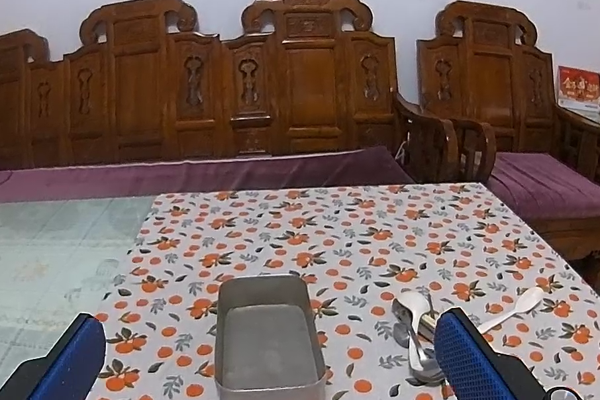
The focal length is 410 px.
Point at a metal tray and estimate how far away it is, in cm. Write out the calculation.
Position in the image: (268, 351)
Endpoints: (215, 350), (319, 344)
Span in pixels = √((319 - 215)² + (350 - 344)²) = 104 px
Actual span ≈ 13.6 cm
Depth = focal length × actual span / span in pixels = 410 × 13.6 / 104 = 53.6 cm
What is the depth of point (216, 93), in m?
1.58
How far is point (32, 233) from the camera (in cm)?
83.7
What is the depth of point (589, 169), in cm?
128.0
